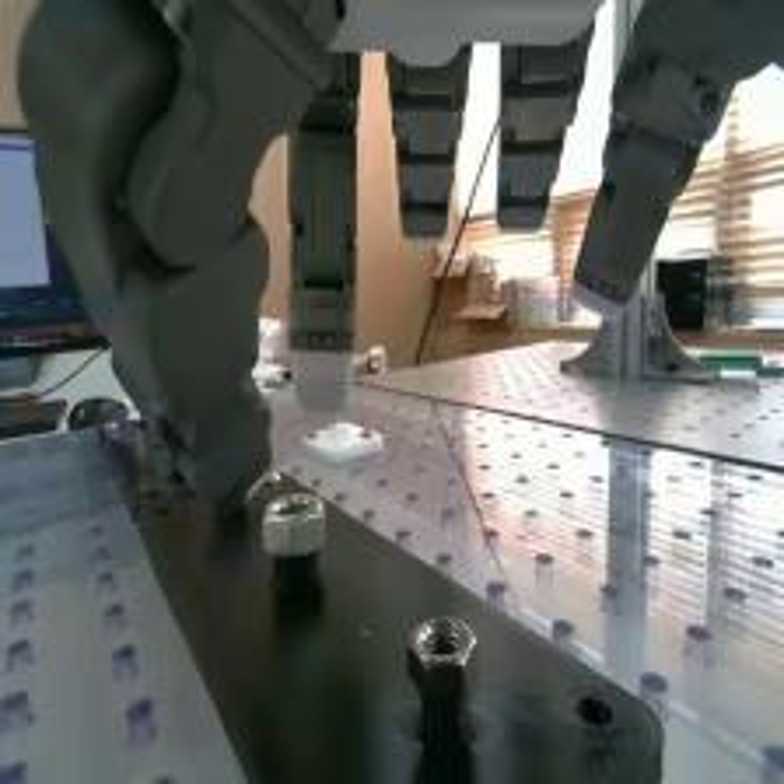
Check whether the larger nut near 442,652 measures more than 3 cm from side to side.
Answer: no
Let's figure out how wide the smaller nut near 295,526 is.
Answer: 1.8 cm
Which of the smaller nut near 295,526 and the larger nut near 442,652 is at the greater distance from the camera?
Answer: the smaller nut
